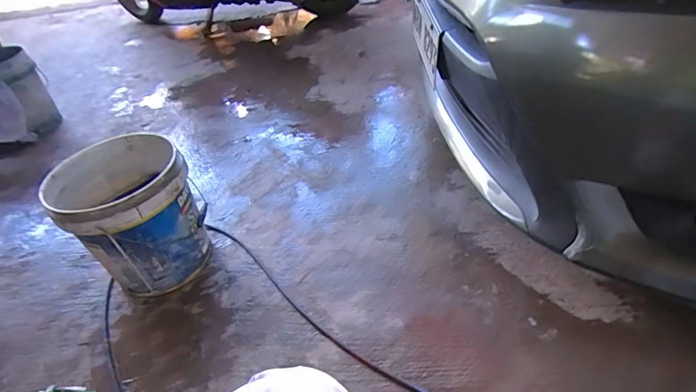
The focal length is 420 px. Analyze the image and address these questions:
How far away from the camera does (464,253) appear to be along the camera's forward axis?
3.588 ft

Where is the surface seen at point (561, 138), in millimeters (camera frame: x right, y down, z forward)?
(497, -133, 977)

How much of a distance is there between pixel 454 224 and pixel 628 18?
684 millimetres

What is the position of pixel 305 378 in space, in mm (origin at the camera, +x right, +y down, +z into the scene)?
(-37, 161, 369)

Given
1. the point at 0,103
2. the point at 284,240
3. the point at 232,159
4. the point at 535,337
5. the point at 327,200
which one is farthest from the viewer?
the point at 0,103

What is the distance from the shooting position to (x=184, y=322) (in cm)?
104.4

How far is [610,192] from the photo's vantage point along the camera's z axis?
675 mm

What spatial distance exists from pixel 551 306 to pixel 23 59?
2319mm

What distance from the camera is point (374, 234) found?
117.5 centimetres

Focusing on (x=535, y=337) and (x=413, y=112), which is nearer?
(x=535, y=337)

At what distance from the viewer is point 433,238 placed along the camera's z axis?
114.5 centimetres

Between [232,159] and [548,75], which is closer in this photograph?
[548,75]

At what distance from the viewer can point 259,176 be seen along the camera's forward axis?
147.9 centimetres

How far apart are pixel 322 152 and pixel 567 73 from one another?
81.6 cm

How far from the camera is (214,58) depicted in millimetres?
2317

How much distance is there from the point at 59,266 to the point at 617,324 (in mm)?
1496

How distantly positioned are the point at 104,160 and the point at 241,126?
73.4 cm

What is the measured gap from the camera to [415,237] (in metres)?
1.16

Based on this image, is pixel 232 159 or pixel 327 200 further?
pixel 232 159

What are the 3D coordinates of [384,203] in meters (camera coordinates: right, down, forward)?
(0.110, 0.022, 1.275)

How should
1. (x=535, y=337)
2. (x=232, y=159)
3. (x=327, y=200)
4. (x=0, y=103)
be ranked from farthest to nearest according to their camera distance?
(x=0, y=103)
(x=232, y=159)
(x=327, y=200)
(x=535, y=337)

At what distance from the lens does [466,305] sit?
38.19 inches

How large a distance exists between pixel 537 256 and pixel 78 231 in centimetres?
107.6
